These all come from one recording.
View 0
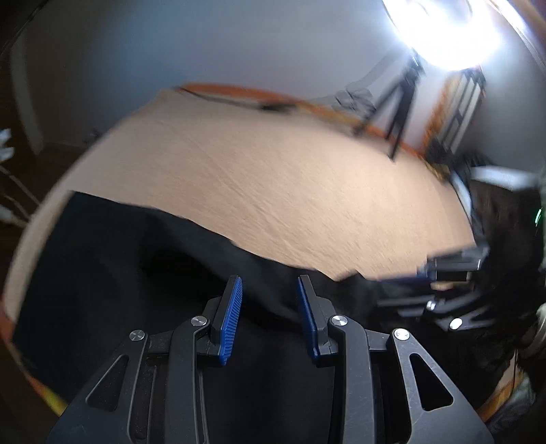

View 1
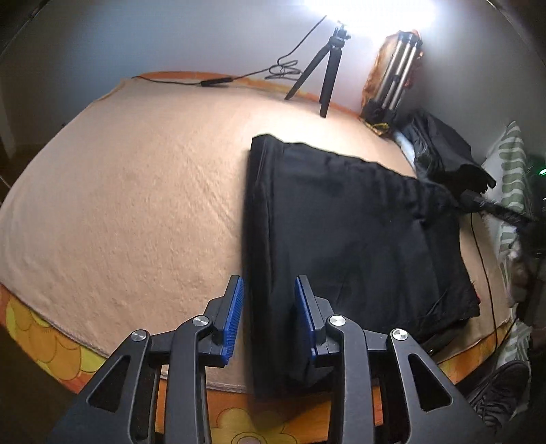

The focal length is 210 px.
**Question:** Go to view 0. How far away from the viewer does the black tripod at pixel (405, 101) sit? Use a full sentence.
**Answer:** The z-distance from the camera to the black tripod at pixel (405, 101) is 0.265 m.

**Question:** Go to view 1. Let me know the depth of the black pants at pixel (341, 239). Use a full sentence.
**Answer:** The black pants at pixel (341, 239) are at a depth of 0.169 m.

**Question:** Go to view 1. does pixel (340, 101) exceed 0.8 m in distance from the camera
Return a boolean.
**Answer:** false

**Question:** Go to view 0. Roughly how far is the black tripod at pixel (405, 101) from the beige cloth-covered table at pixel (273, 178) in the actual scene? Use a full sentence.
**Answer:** The black tripod at pixel (405, 101) and the beige cloth-covered table at pixel (273, 178) are 0.294 m apart.

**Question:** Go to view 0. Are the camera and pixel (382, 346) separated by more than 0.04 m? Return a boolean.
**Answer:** true

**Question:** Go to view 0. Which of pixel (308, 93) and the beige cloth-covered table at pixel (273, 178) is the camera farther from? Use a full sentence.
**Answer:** Looking at pixel (308, 93) and the beige cloth-covered table at pixel (273, 178), the one further back is pixel (308, 93).

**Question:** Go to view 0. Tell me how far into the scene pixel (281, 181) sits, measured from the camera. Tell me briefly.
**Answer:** Pixel (281, 181) appears at a camera distance of 0.233 m.

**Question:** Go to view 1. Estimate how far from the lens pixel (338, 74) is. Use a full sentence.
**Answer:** Seen from the camera, pixel (338, 74) lies at a depth of 0.403 m.

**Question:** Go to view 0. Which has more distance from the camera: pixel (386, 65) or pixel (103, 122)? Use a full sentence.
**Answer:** Of pixel (103, 122) and pixel (386, 65), the camera is farther from pixel (103, 122).

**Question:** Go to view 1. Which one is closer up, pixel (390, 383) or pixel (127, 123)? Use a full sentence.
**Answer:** Of pixel (390, 383) and pixel (127, 123), the one in front from the camera's view is pixel (390, 383).

